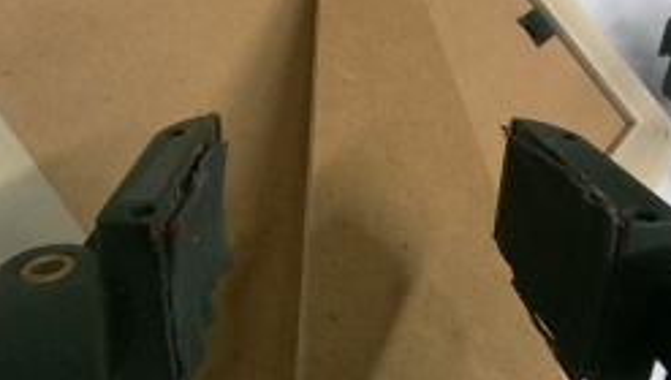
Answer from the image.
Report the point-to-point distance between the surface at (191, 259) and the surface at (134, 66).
8.9 cm
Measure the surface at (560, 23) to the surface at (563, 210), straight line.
18.7 cm
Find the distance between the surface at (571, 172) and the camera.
8.5 cm
